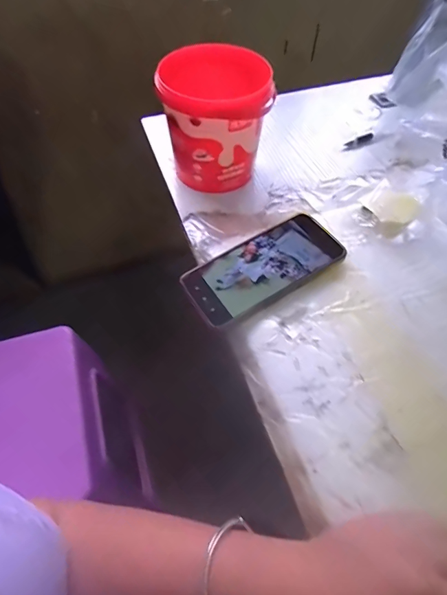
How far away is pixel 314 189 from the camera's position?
1.690ft

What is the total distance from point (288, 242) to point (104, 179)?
85.5cm

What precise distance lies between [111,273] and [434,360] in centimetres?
108.5

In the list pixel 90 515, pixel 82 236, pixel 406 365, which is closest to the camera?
pixel 90 515

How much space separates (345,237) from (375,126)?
27.6 cm

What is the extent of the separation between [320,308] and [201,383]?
581 millimetres

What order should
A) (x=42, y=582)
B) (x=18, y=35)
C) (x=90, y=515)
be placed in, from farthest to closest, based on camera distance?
(x=18, y=35) > (x=90, y=515) > (x=42, y=582)

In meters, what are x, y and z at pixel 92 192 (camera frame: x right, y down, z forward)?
(-0.376, -0.301, 1.123)

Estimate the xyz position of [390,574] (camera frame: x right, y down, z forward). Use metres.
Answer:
(0.094, 0.156, 0.220)

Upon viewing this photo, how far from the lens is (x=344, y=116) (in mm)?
608

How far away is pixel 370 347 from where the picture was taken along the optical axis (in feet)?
1.16

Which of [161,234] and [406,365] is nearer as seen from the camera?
[406,365]

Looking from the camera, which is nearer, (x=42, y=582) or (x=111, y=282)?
(x=42, y=582)

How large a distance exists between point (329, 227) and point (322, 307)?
11.4 cm

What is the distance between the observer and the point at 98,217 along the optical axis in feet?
3.87

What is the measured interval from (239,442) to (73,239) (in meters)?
0.76

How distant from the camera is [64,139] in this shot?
969mm

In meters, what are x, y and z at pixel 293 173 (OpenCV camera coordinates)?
(0.098, -0.172, 0.543)

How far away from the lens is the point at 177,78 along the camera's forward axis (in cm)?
48.7

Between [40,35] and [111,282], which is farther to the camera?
[111,282]

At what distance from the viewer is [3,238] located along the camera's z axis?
962 millimetres

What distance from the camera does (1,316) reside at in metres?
1.09

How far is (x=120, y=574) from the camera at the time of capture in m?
0.26
